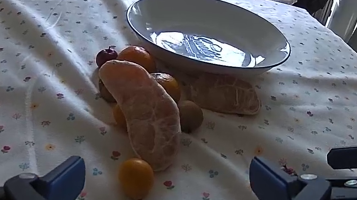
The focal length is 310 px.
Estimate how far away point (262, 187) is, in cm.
12.5
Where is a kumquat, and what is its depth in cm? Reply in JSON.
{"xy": [136, 178], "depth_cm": 19.9}
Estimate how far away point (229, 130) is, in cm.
27.1
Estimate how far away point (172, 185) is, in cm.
21.8
